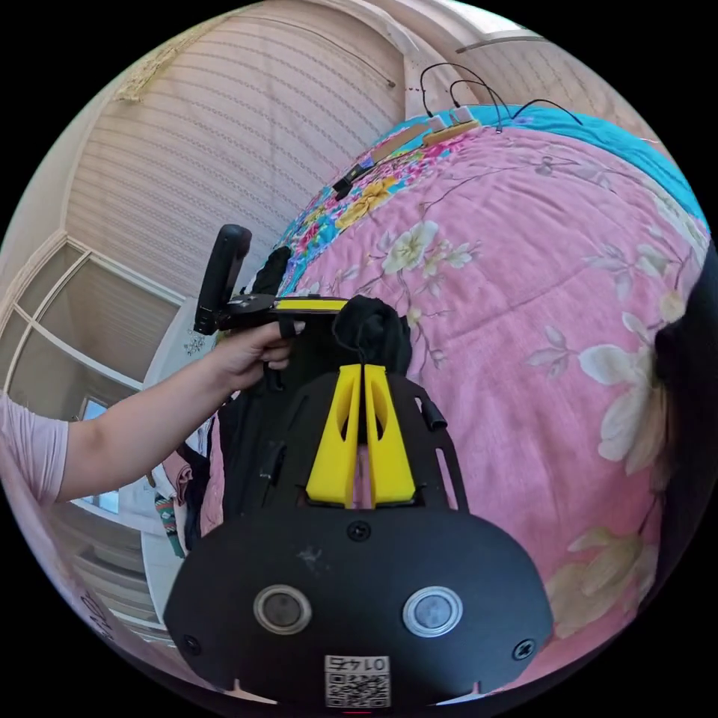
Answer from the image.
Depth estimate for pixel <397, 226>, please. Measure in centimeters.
27.1 centimeters
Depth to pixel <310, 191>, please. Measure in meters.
1.024 meters
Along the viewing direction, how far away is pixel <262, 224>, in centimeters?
112.6 centimeters
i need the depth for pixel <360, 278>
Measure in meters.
0.284 meters
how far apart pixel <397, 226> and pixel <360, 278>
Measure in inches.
4.0 inches
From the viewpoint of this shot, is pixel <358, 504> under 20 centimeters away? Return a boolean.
True
